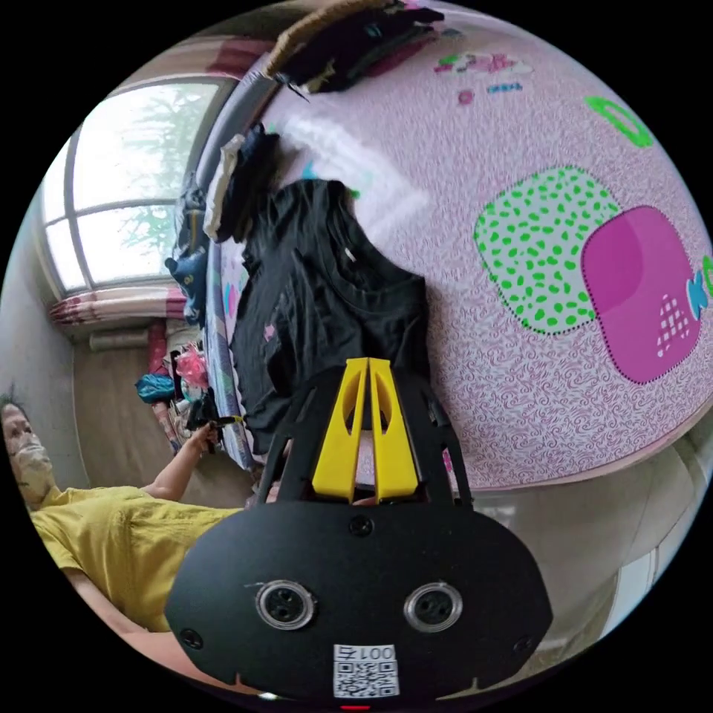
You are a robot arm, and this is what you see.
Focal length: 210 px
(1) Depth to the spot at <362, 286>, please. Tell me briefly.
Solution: The z-distance from the camera to the spot at <362, 286> is 243 mm.
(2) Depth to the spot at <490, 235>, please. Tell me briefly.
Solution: The z-distance from the camera to the spot at <490, 235> is 139 mm.
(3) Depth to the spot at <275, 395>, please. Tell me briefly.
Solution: The z-distance from the camera to the spot at <275, 395> is 479 mm.
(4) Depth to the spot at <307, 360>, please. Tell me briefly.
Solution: The z-distance from the camera to the spot at <307, 360> is 340 mm.
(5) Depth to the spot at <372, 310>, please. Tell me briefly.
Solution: The z-distance from the camera to the spot at <372, 310> is 230 mm.
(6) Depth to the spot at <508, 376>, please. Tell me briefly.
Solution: The z-distance from the camera to the spot at <508, 376> is 151 mm.
